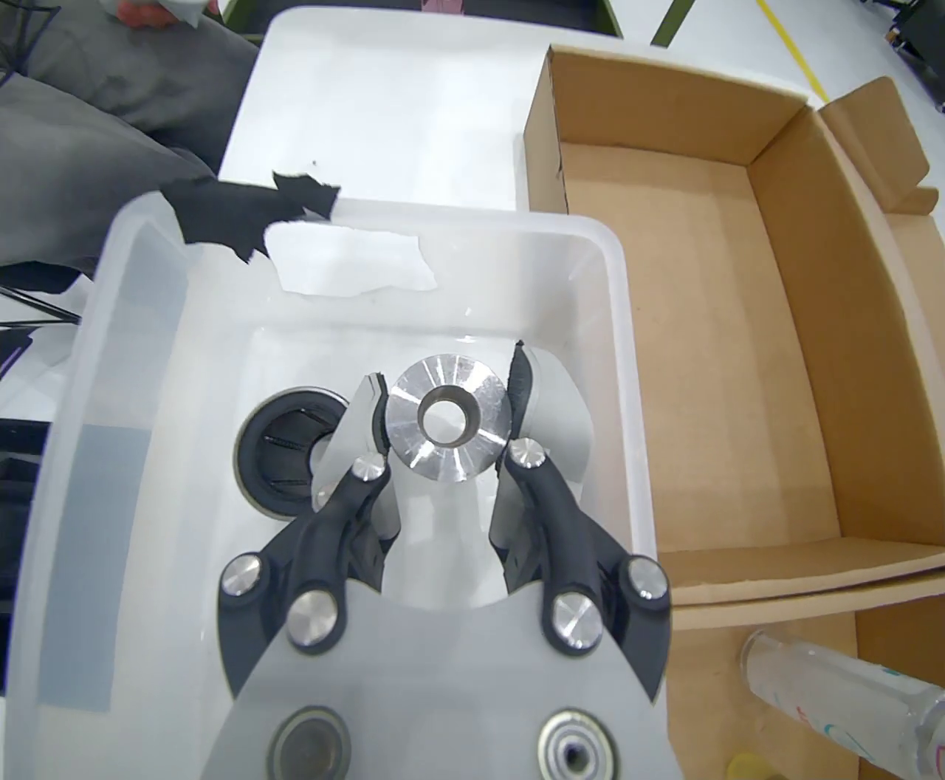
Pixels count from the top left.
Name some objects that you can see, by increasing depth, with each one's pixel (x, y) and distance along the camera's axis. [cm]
- black round plastic part: [274, 446]; 14.3 cm
- clear plastic bin: [116, 672]; 16.2 cm
- brown cardboard box: [785, 258]; 26.2 cm

